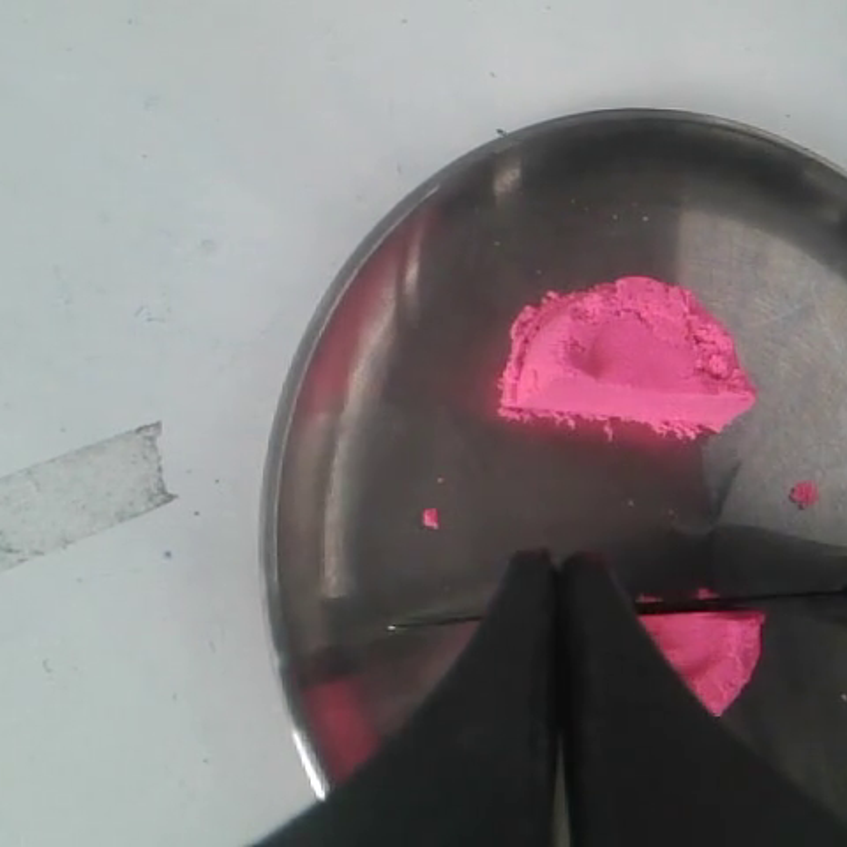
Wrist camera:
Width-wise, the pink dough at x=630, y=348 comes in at four centimetres.
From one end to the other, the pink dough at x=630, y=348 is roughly seven centimetres.
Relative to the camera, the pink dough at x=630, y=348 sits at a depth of twenty-four centimetres.
